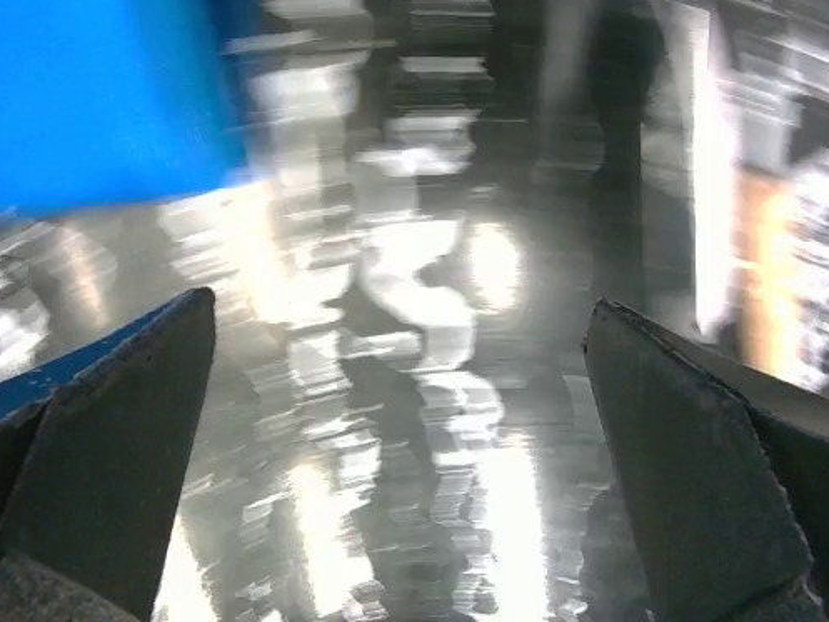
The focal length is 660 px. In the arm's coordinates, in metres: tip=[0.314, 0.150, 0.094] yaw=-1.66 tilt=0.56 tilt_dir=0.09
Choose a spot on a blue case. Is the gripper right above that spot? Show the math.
Blue case: at (49, 75)
Spot straight below the gripper: (423, 207)
Gap right in the image ~ -0.111 m
Gap up in the image ~ 0.048 m
Image right, in the arm's axes = (cos(yaw), sin(yaw)) = (cos(-1.66), sin(-1.66)) = (-0.089, -0.996)
Image up, in the arm's axes = (-sin(yaw), cos(yaw)) = (0.996, -0.089)
Move = gap right * image right + gap up * image up = -0.111 * (-0.089, -0.996) + 0.048 * (0.996, -0.089) = (0.058, 0.106) m
Goal = tip + move = (0.314, 0.150) + (0.058, 0.106) = (0.372, 0.256) m
Length of the move = sqrt(0.058**2 + 0.106**2) = 0.121 m
Lined up (within 0.02 m)? 0.121 >= 0.02, so no
